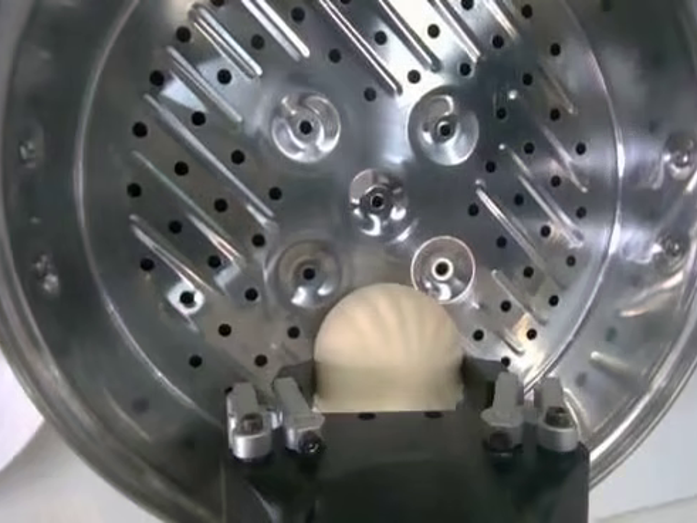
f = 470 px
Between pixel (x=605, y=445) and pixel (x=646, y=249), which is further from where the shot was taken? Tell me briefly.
It's pixel (x=646, y=249).
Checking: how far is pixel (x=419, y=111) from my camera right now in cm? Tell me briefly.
Maybe 24.0 centimetres.
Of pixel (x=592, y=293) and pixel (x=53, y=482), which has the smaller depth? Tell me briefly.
That's pixel (x=592, y=293).
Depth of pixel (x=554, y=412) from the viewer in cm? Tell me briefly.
Somewhere near 15.3 centimetres.
